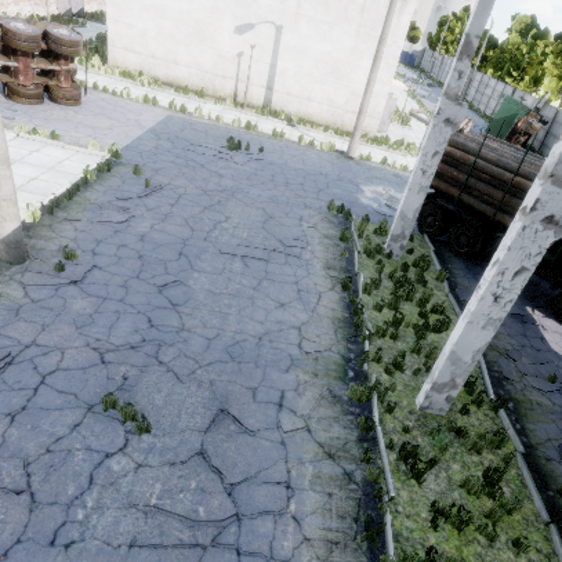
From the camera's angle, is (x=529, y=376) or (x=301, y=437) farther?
(x=529, y=376)

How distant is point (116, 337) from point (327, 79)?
2358 cm

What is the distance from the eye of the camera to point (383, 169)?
79.0 ft

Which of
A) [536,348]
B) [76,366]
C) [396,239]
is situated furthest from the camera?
[396,239]

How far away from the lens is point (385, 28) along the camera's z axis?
2137 centimetres

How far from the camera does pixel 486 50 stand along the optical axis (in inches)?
2372

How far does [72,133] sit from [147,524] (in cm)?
1646

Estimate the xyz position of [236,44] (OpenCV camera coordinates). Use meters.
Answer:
(-2.37, -13.19, 27.41)

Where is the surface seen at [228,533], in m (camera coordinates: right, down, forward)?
(-0.74, 3.57, 5.87)

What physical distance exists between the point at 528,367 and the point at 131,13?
2757cm

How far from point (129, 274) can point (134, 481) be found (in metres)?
5.72

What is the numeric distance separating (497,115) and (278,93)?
853 inches

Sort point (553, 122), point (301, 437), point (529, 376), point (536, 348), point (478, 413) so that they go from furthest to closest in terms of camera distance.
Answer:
point (553, 122) > point (536, 348) > point (529, 376) > point (478, 413) > point (301, 437)

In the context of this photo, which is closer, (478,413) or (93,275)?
(478,413)

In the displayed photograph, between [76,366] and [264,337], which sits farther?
[264,337]

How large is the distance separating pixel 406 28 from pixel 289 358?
78.1 feet

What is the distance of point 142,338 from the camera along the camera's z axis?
9.09 m

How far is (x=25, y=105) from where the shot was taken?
1988 centimetres

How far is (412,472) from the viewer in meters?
7.33

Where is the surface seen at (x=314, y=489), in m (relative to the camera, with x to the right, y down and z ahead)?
(0.54, 3.38, 6.74)

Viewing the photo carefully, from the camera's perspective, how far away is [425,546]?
6209 millimetres

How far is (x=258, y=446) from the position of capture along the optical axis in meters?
7.29

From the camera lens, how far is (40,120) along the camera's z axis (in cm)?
1875
